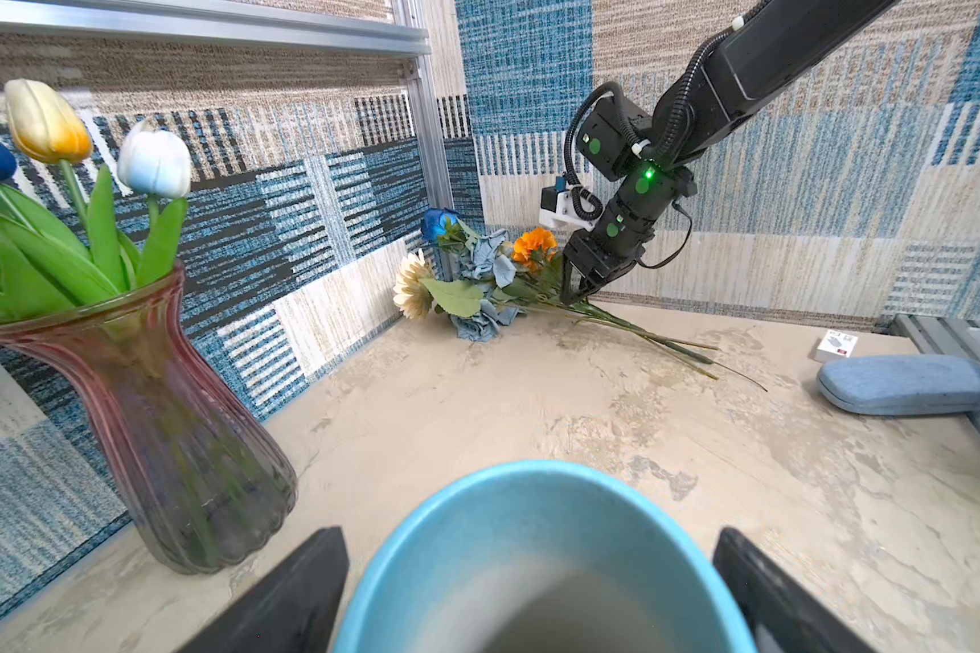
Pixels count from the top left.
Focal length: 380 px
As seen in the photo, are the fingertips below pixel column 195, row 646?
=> no
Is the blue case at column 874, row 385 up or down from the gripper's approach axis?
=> down
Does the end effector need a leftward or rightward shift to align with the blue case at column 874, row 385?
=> right
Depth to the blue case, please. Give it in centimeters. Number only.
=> 37.4
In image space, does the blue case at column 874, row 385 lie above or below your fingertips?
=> above
